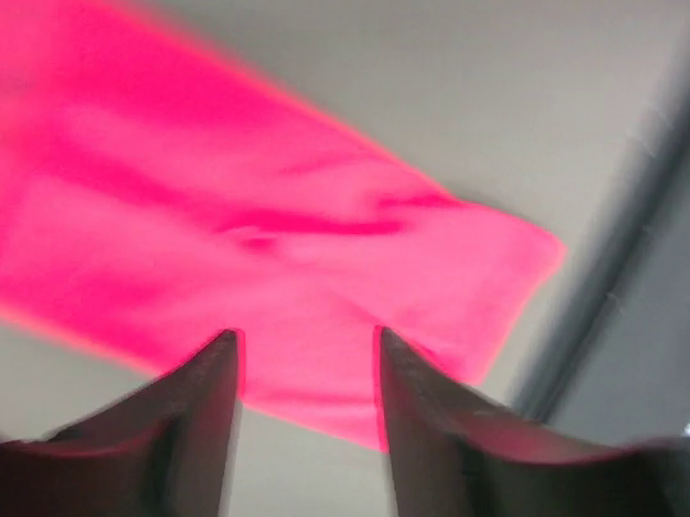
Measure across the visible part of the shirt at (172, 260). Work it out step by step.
Physical size ≈ 21.4 cm
Edges: (135, 367), (240, 70)
Size in pixels = √((240 - 135)² + (367 - 70)²) = 315 px
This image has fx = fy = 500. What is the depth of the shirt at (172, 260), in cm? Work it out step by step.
Distance = focal length · physical size / size in pixels = 500 · 21.4 / 315 = 34.0 cm
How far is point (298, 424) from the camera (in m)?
0.381
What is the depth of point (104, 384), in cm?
36.0
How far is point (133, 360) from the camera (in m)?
0.356
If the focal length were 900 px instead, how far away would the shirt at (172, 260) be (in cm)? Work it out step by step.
Distance = focal length · physical size / size in pixels = 900 · 21.4 / 315 = 61.1 cm
